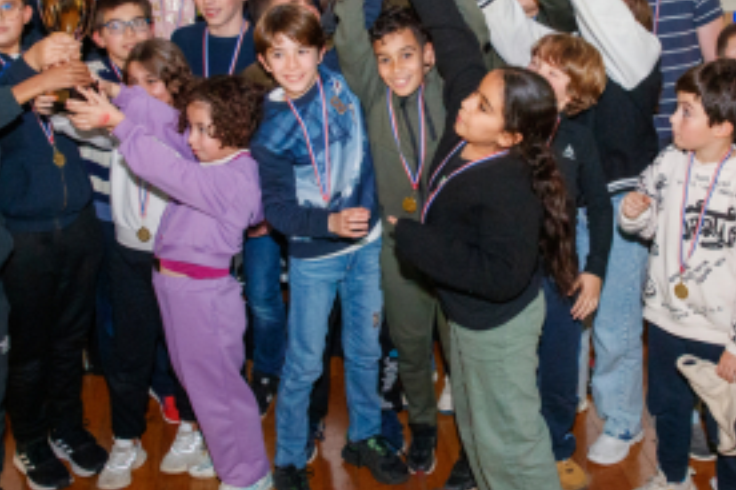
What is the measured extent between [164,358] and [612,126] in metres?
1.73

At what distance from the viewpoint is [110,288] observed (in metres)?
3.27

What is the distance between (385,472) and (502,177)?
4.16 ft

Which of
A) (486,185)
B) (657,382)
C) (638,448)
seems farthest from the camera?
(638,448)

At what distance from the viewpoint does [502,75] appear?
6.99ft

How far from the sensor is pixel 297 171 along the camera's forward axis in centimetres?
270

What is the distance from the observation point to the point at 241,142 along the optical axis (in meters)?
2.67

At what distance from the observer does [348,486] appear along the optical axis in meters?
3.09

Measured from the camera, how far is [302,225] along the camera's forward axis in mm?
2600

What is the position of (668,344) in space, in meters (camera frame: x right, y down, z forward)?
(0.82, 0.28, 2.55)

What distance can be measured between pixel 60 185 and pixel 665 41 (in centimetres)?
191

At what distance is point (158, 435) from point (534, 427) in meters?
1.56

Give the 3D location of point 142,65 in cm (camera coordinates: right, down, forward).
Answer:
(-64, -53, 285)

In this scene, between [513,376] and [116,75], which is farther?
[116,75]

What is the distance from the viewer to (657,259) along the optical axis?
2.51 meters

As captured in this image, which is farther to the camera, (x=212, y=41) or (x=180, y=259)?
(x=212, y=41)

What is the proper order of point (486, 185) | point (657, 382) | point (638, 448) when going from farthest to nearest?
point (638, 448), point (657, 382), point (486, 185)

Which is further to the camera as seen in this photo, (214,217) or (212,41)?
(212,41)

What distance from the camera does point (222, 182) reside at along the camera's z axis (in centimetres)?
265

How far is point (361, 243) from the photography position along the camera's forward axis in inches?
110

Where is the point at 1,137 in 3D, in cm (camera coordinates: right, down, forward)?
(-103, -32, 287)

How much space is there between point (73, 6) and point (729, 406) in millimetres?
2048

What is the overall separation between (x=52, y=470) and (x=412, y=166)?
1.52 metres
